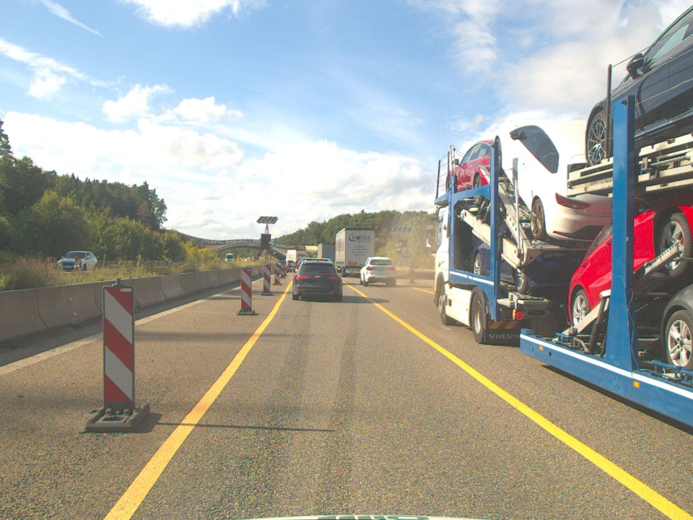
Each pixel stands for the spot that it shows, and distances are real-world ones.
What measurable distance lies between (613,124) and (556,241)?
304 centimetres

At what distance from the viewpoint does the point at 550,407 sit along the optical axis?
7348 mm

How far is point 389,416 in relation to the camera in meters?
6.88

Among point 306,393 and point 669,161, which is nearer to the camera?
point 669,161

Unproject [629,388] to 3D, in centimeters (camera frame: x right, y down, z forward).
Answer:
(287, 125, 714)

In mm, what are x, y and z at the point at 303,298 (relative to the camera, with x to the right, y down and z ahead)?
(-1629, 1387, 26620)

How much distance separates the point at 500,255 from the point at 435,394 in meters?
4.48

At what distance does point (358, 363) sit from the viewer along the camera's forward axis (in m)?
10.3

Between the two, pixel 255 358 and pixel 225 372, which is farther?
pixel 255 358

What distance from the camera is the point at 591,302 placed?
9372 millimetres

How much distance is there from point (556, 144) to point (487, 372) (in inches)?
139

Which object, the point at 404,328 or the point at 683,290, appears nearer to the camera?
the point at 683,290

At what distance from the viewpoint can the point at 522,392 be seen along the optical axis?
821cm

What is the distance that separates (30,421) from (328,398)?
2.99 m

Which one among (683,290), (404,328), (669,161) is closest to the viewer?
(669,161)

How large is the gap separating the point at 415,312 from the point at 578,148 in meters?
10.6

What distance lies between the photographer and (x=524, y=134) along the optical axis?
1218 centimetres

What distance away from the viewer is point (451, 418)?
270 inches

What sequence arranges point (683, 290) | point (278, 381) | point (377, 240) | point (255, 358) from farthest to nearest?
point (377, 240) → point (255, 358) → point (278, 381) → point (683, 290)

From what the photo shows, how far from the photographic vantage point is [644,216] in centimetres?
689

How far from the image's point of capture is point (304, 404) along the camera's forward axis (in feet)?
24.3

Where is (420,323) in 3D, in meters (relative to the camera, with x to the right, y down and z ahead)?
(1.81, 1.49, 17.17)

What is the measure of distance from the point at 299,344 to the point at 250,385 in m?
3.98
